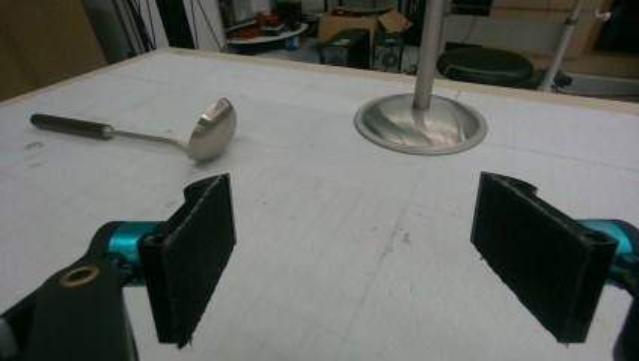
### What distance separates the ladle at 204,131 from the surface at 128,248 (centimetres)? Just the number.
24.2

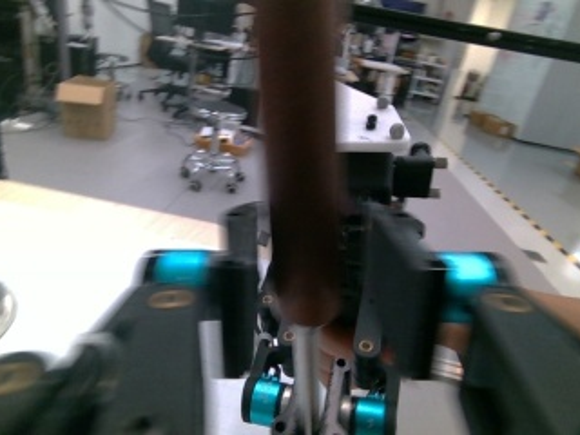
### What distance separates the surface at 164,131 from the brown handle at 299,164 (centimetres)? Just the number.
332.9

